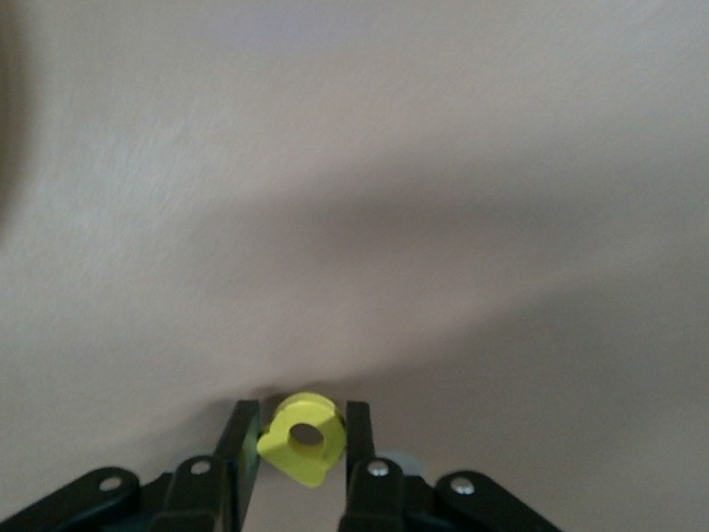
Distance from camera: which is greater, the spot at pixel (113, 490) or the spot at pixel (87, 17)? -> The spot at pixel (87, 17)
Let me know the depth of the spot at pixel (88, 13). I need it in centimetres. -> About 14.9 centimetres
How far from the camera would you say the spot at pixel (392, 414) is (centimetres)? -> About 17.4 centimetres
